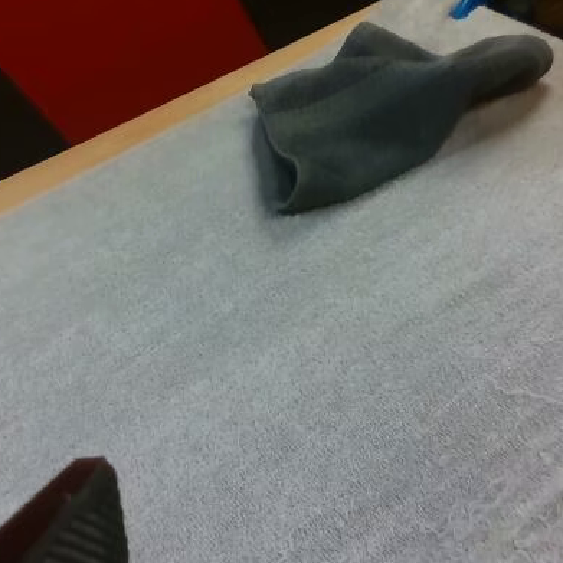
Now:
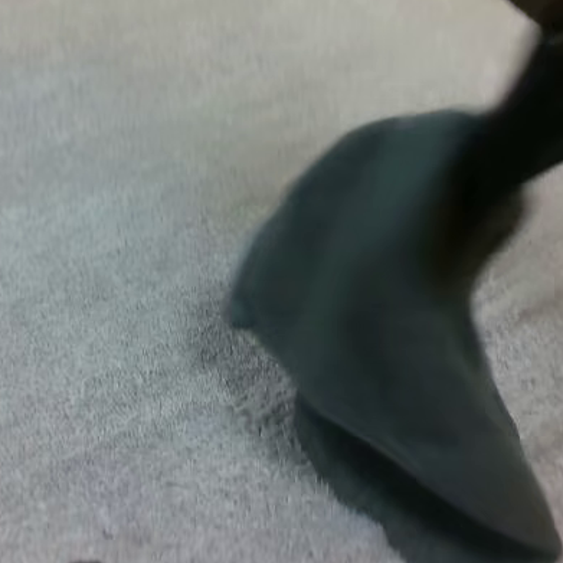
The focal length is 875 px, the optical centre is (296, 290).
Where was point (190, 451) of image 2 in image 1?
out of view
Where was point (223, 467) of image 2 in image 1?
out of view
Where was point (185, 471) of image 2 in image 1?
out of view
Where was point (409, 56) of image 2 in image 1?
[545, 215]
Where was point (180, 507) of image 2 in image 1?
out of view
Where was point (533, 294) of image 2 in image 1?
out of view
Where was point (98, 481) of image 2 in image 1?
out of view
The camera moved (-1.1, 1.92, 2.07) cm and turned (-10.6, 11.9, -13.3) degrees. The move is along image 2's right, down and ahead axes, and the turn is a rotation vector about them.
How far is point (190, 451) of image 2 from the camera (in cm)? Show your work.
Same point in image 1: out of view, so can't triangulate
Estimated depth: about 36.4 cm
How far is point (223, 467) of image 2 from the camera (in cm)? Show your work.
Same point in image 1: out of view, so can't triangulate
Estimated depth: about 36.3 cm
